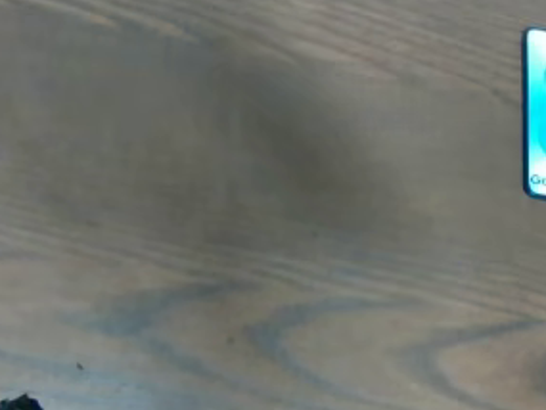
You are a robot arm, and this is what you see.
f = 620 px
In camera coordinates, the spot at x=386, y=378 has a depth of 42 centimetres.
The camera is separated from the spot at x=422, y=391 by 42 centimetres.
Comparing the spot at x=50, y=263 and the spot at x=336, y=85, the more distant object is the spot at x=336, y=85.
